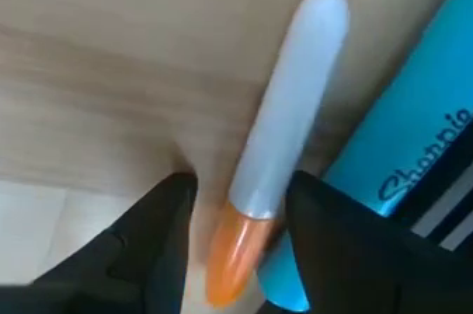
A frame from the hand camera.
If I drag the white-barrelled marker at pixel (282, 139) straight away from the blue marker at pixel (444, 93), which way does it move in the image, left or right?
left
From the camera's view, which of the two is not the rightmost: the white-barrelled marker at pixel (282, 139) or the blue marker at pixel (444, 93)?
the white-barrelled marker
